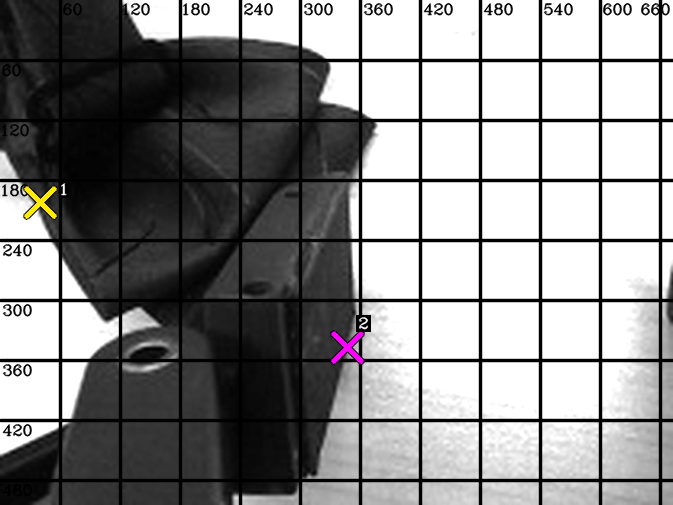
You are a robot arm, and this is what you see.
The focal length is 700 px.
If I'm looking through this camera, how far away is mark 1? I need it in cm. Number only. 10.9
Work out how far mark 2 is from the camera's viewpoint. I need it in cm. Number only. 10.8
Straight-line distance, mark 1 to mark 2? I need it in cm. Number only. 4.9
